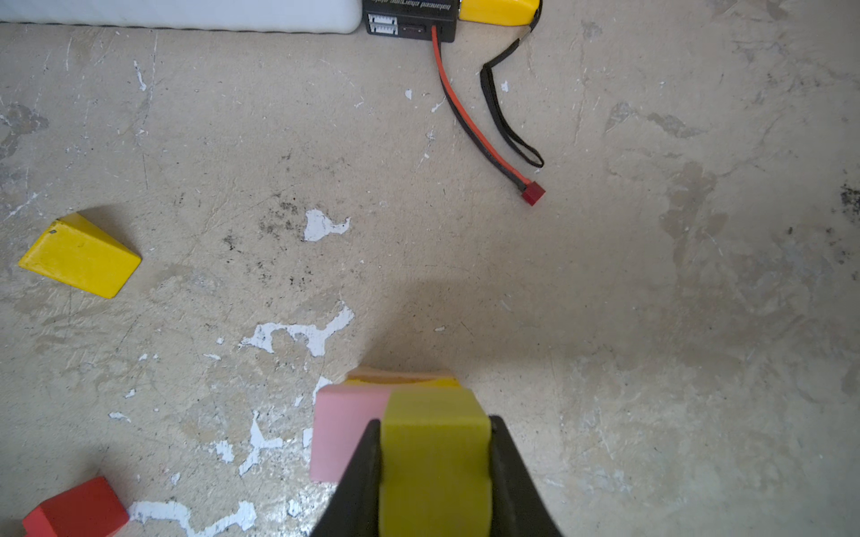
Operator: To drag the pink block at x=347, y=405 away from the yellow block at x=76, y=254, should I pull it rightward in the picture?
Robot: yes
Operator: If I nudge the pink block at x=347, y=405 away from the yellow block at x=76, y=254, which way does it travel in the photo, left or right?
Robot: right
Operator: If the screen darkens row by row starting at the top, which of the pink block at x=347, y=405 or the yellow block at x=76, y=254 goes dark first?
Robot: the yellow block
